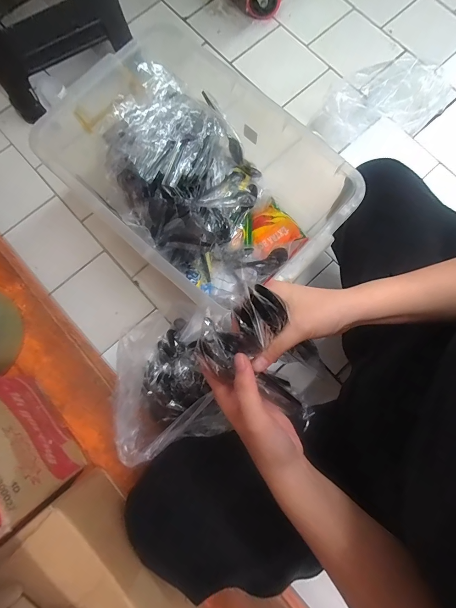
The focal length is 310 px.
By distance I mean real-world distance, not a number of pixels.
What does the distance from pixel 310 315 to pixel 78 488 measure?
424 mm

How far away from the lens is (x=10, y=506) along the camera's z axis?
1.093 feet

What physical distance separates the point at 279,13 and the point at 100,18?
1.659 feet

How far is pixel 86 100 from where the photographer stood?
0.614 m

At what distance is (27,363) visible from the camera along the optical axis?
571 millimetres

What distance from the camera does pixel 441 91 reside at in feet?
2.575

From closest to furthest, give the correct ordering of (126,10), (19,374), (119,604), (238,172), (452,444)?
(452,444), (119,604), (19,374), (238,172), (126,10)

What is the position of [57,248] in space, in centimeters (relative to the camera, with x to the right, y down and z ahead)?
(-42.6, -13.9, 76.5)

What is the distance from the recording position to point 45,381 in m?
0.564

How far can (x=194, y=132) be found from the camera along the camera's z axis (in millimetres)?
598

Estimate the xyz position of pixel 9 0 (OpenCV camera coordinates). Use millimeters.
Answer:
(-596, -828, 837)

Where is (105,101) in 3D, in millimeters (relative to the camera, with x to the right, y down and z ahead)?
(-246, -406, 617)

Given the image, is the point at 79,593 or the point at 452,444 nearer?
the point at 452,444

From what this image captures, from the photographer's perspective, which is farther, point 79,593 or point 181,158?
point 181,158

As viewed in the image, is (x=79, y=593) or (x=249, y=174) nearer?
(x=79, y=593)

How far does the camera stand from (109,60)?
56.5cm

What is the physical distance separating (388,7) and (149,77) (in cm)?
91.5

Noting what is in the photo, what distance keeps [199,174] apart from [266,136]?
149 mm

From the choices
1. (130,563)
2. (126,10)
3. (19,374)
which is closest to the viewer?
(130,563)

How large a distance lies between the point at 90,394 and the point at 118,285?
28.4cm

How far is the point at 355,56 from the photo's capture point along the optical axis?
92.1 cm

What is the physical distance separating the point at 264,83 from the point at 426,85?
408mm

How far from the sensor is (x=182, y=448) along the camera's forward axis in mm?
509
